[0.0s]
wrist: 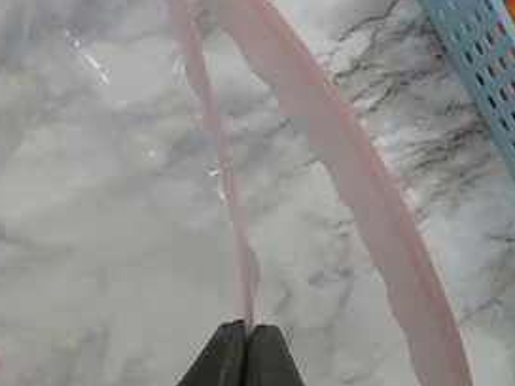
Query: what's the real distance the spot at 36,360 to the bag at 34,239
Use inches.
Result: 2.6 inches.
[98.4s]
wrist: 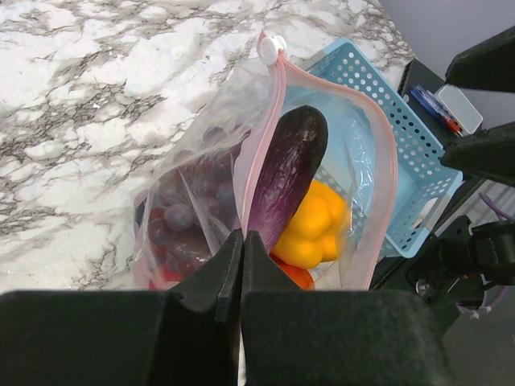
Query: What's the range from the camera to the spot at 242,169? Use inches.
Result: 6.3 inches.
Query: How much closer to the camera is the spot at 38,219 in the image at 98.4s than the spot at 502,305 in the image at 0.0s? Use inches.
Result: 3.5 inches.
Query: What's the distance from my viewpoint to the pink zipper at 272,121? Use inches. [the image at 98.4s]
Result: 6.2 inches.
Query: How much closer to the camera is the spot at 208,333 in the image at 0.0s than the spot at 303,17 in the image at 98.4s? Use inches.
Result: 6.9 inches.
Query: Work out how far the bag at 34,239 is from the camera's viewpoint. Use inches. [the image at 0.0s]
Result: 16.4 inches.
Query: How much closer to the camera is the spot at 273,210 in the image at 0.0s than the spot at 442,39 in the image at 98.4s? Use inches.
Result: 9.1 inches.
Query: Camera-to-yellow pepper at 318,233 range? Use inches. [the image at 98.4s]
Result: 9.4 inches.
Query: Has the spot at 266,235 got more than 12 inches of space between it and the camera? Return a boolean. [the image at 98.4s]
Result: False
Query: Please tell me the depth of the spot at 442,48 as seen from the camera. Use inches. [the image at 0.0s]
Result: 18.1 inches.
